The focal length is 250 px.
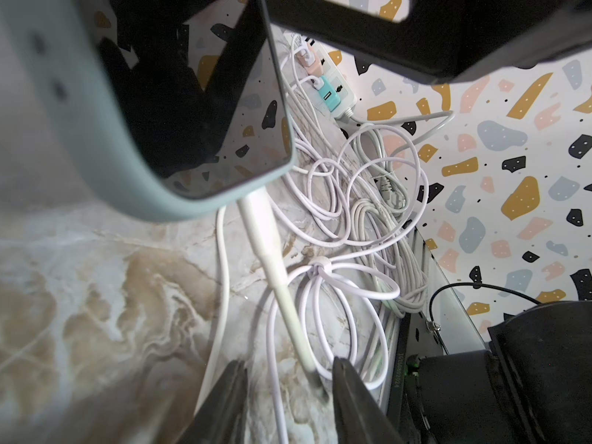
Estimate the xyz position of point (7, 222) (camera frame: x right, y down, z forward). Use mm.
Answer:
(-96, 0, 81)

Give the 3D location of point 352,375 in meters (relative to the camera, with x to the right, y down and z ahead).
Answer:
(0.018, 0.047, 0.080)

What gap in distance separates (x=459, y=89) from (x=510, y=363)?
0.36 meters

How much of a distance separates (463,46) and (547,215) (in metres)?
0.46

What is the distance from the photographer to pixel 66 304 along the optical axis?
0.270 feet

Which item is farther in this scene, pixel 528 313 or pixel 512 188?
pixel 512 188

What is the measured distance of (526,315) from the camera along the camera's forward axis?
0.568 feet

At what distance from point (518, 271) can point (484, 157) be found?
0.19 m

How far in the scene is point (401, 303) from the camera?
0.793ft

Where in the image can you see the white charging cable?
(261, 225)

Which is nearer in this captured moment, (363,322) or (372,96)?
(363,322)

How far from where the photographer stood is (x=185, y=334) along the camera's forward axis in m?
0.11

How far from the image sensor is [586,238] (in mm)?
378

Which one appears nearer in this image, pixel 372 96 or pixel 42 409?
pixel 42 409

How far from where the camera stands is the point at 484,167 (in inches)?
15.87

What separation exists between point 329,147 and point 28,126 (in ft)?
0.83

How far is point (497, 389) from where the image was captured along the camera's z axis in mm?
171

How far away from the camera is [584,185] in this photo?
14.24 inches
